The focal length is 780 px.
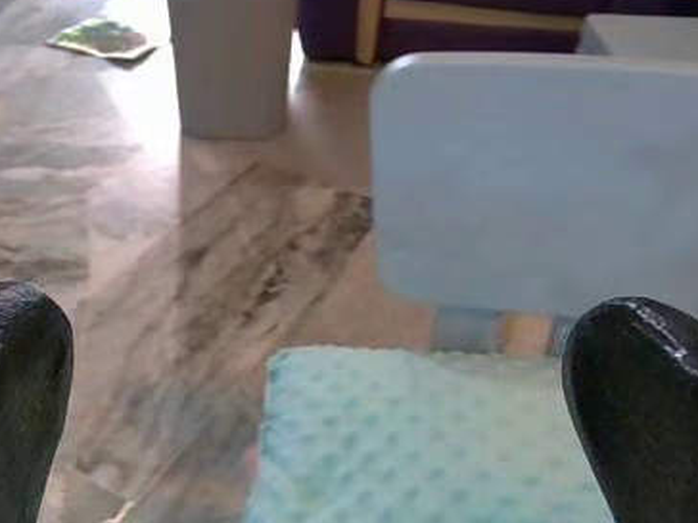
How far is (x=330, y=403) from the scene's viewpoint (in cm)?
54.8

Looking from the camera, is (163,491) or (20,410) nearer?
(20,410)

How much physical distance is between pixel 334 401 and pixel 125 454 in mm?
588

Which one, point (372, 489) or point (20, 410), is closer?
point (20, 410)

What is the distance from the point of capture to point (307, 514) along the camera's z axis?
485mm

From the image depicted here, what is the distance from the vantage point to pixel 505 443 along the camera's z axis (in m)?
0.513

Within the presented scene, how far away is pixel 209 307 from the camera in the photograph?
1.266 meters

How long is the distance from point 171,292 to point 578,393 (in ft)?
4.024

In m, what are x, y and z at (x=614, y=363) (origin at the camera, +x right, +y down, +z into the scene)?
(0.032, 0.012, 0.097)

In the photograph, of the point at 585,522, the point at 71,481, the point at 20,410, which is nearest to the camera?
the point at 20,410

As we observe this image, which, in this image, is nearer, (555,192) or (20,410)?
(20,410)

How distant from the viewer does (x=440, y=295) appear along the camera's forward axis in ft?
2.027

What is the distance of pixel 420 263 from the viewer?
0.604m

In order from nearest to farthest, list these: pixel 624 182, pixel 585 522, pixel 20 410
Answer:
pixel 20 410 → pixel 585 522 → pixel 624 182

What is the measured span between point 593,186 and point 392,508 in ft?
0.861

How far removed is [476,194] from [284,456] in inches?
9.02

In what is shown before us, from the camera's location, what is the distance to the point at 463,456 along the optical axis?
0.505 metres

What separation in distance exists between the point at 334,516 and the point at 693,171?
33.4 centimetres

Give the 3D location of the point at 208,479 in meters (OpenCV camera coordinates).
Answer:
(-0.186, 0.290, 1.015)

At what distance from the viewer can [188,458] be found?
40.79 inches

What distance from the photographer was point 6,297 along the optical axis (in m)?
0.091

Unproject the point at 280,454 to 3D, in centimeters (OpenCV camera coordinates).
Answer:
(-4.6, 13.1, 52.2)
